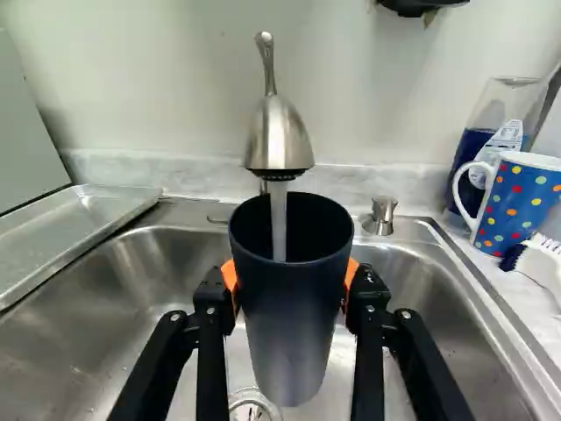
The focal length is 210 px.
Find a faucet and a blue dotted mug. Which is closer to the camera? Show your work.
Faucet: at (377, 223), depth ≈ 36.7 cm
Blue dotted mug: at (522, 181), depth ≈ 26.0 cm
Comparison: 26.0 < 36.7
Answer: blue dotted mug
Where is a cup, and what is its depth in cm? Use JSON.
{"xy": [316, 228], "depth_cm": 15.3}
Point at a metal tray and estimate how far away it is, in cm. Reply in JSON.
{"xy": [47, 232], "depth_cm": 37.6}
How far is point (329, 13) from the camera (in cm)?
32.8
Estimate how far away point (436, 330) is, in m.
0.29
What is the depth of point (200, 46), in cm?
37.1
